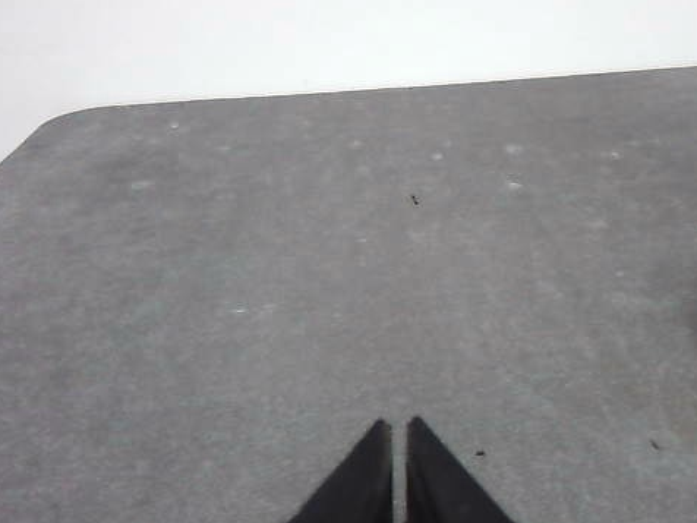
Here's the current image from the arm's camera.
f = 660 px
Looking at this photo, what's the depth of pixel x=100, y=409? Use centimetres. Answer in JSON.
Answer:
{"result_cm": 32}
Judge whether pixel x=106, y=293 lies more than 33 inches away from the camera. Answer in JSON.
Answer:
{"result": false}
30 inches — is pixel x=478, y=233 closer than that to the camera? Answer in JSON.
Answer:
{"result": true}
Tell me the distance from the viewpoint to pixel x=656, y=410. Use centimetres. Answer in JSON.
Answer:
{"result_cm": 28}
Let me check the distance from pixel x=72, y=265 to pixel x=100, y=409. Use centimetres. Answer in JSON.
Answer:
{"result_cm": 15}
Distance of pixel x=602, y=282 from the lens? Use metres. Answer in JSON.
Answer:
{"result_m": 0.37}
